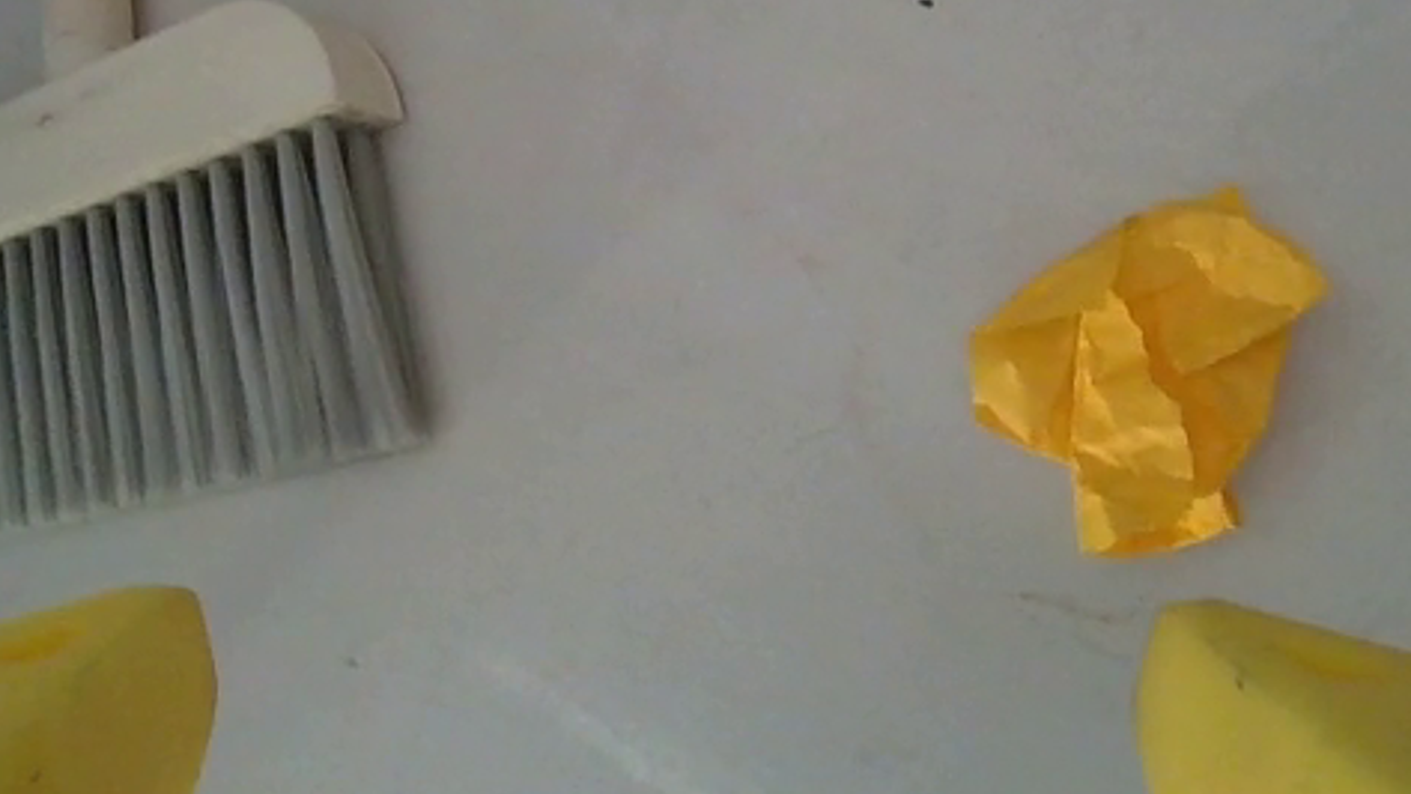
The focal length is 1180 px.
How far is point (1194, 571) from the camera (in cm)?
17.0
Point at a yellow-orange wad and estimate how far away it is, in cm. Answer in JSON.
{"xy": [1144, 365], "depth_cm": 16.4}
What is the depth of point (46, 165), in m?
0.263
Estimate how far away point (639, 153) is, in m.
0.220
